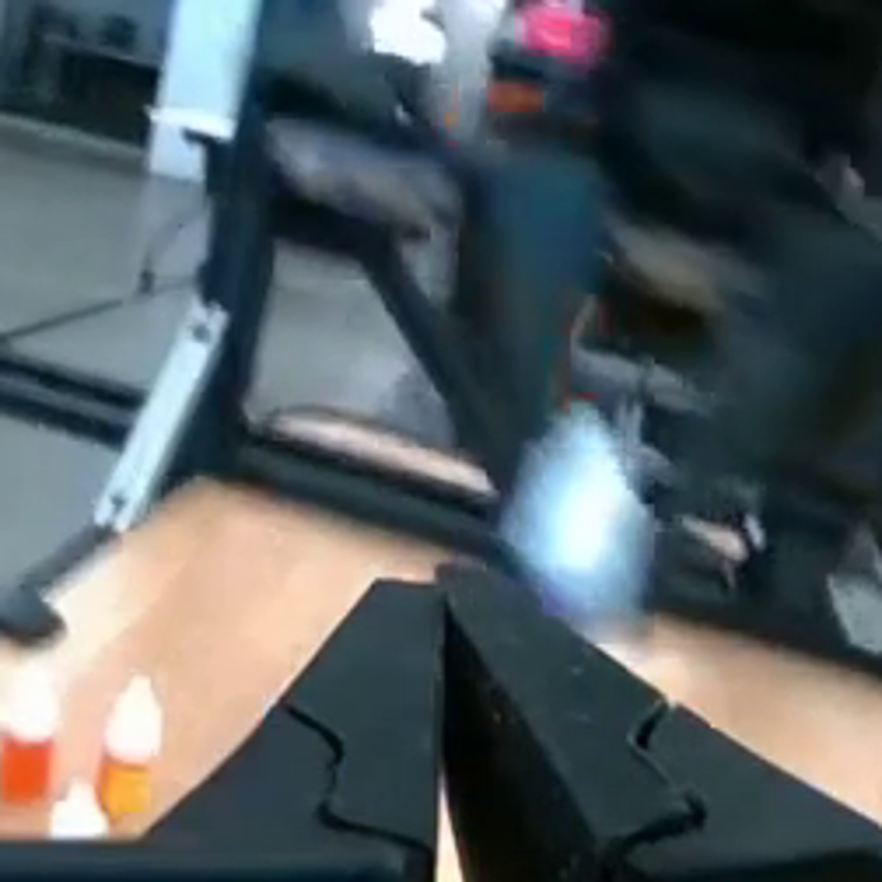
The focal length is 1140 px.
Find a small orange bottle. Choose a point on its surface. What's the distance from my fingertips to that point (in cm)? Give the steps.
Where the fingertips would meet: pixel (434, 602), depth ~ 10.9 cm
Small orange bottle: pixel (33, 705), depth ~ 38.9 cm
Ahead = object depth - fingertip depth = 38.9 - 10.9 = 28.0 cm
Right of the fingertips ~ -11.1 cm
Down from the fingertips ~ 8.3 cm
Straight-line distance = sqrt(ahead**2 + right**2 + down**2) = sqrt(28.0**2 + (-11.1)**2 + 8.3**2) = 31.2 cm
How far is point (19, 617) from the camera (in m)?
0.496
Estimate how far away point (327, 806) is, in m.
0.061
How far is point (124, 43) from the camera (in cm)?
453.3
